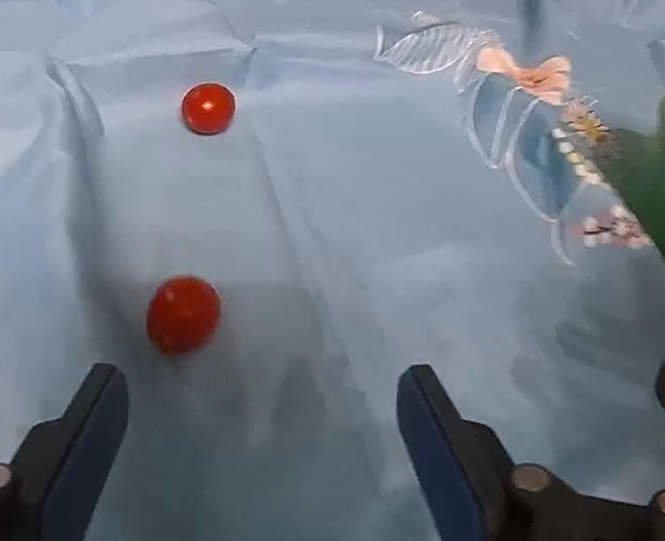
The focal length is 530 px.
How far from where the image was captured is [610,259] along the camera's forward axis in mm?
261

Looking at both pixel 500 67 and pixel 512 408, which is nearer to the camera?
pixel 512 408

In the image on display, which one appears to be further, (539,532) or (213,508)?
(213,508)

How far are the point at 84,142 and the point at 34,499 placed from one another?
7.76 inches

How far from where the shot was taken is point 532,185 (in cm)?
30.3

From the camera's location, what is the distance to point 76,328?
155mm

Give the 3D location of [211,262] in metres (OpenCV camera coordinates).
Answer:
(-0.051, -0.003, 0.216)

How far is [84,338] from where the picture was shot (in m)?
0.15

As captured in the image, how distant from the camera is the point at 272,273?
222 millimetres

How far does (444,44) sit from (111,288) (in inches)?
10.66

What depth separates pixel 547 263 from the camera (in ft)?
0.89

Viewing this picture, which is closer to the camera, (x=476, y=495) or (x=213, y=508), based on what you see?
(x=476, y=495)

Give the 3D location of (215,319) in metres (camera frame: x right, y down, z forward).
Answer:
(-0.042, 0.018, 0.187)

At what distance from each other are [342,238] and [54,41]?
0.21m

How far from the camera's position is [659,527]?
6.4 centimetres

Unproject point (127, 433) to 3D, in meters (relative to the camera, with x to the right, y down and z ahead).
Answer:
(-0.068, 0.057, 0.162)

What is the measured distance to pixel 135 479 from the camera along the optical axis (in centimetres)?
15.4

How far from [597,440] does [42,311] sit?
233 millimetres

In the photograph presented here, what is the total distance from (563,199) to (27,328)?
0.926 feet

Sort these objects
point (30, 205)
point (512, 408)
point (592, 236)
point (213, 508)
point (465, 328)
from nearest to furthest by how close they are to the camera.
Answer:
point (213, 508) → point (30, 205) → point (512, 408) → point (465, 328) → point (592, 236)

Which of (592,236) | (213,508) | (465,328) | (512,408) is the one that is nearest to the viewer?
(213,508)

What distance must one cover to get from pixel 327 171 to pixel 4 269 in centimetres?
16.3

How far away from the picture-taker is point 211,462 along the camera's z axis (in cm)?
16.7
